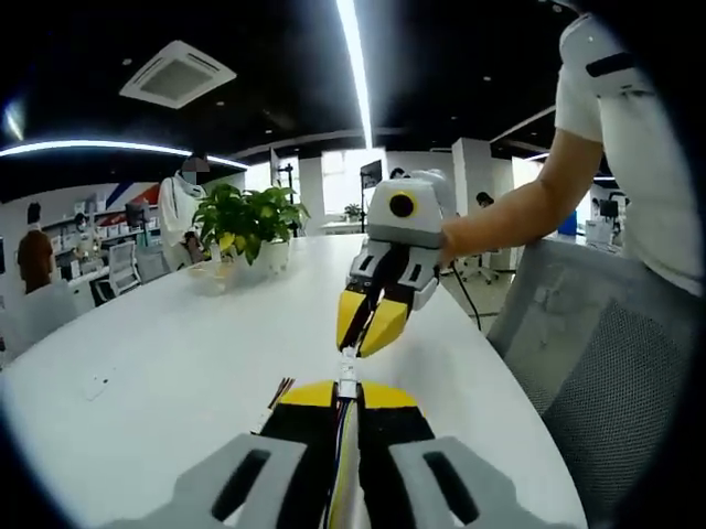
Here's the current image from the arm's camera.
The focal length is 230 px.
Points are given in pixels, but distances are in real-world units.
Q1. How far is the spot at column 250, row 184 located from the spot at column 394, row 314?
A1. 632.1 centimeters.

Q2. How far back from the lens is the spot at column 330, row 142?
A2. 504.5 centimeters.

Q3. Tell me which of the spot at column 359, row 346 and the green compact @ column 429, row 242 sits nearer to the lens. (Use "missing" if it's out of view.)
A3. missing

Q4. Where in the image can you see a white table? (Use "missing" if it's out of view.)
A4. column 166, row 364

